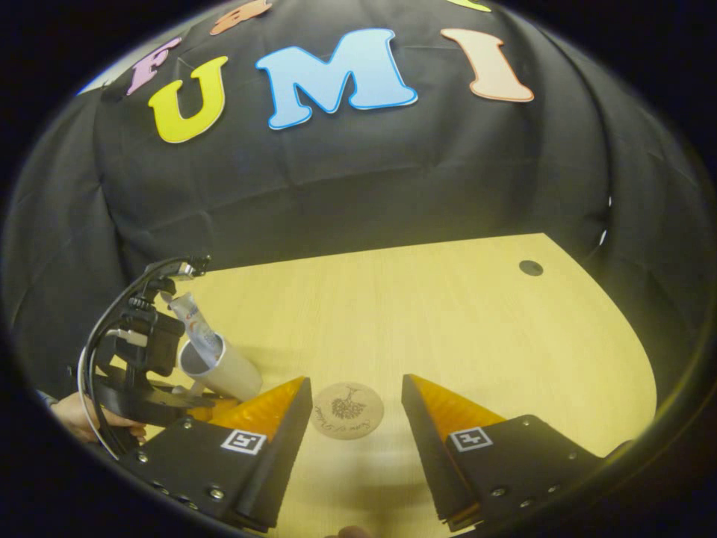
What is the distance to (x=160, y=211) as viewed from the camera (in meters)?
0.64

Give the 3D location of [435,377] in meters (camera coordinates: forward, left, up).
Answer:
(0.275, -0.101, -0.161)

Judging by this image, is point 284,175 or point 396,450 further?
point 284,175

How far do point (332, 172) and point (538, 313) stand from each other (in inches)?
21.90

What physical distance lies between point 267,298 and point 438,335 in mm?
340

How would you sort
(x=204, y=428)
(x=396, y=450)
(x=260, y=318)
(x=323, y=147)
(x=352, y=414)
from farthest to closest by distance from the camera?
1. (x=323, y=147)
2. (x=260, y=318)
3. (x=352, y=414)
4. (x=396, y=450)
5. (x=204, y=428)

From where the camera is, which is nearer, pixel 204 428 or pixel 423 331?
pixel 204 428

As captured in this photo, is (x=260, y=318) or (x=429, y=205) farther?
(x=429, y=205)

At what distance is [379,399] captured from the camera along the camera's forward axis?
0.26m

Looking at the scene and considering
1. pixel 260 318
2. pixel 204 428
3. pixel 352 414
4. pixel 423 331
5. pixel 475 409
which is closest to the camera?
pixel 204 428

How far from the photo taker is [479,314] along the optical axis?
13.69 inches

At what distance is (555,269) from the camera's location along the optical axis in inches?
15.35

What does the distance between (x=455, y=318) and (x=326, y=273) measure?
292 millimetres

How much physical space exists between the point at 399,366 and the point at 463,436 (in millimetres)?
245

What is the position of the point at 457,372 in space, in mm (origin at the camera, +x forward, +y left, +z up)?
(273, -132, -155)

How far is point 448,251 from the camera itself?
51.7 cm

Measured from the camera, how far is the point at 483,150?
17.74 inches

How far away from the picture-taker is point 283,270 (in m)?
0.55

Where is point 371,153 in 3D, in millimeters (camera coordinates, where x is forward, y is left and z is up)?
(508, -31, 309)

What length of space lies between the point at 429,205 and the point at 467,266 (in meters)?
0.20

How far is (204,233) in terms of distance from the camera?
680 millimetres

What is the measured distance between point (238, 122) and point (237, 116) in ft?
0.07

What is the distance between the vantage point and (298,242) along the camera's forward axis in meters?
0.66
